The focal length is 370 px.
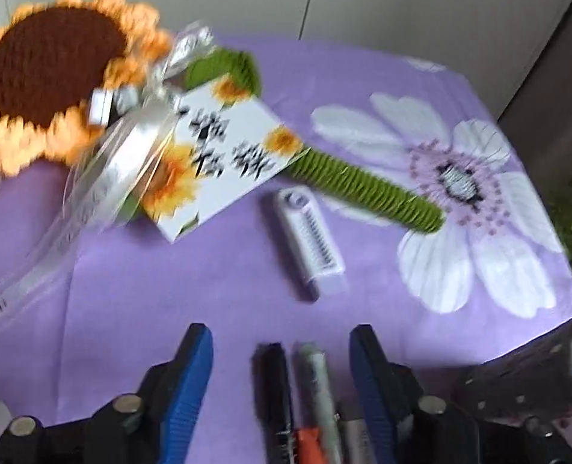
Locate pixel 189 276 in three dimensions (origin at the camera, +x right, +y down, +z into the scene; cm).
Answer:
(-5.6, 2.6, 20.9)

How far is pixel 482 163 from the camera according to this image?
12.63 inches

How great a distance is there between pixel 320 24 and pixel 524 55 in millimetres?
480

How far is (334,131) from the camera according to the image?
0.30 m

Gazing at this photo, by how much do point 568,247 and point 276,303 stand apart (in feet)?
1.67

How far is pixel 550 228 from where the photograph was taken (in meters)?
0.29

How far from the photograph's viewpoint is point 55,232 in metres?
0.19

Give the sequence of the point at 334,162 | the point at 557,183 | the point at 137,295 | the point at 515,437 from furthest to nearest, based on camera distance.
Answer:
1. the point at 557,183
2. the point at 334,162
3. the point at 137,295
4. the point at 515,437

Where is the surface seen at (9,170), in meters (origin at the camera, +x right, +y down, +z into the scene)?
(-0.176, -0.040, 0.185)

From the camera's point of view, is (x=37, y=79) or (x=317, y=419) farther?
(x=37, y=79)

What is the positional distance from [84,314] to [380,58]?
1.307 feet

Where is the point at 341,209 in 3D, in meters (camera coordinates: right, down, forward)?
(0.039, -0.016, 0.256)

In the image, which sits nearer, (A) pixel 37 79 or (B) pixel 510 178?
(A) pixel 37 79

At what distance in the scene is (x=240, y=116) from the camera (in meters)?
0.24

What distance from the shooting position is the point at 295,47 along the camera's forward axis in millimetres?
369

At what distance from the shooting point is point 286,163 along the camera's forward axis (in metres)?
0.23

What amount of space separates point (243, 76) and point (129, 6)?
0.423ft

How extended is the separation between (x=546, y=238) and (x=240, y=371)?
0.970 feet

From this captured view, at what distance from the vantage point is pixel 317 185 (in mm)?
253

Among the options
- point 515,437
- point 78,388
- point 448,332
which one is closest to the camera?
point 515,437

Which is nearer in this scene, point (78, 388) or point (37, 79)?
point (78, 388)

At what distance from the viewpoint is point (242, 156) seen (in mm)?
229

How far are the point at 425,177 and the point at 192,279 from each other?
0.20 m
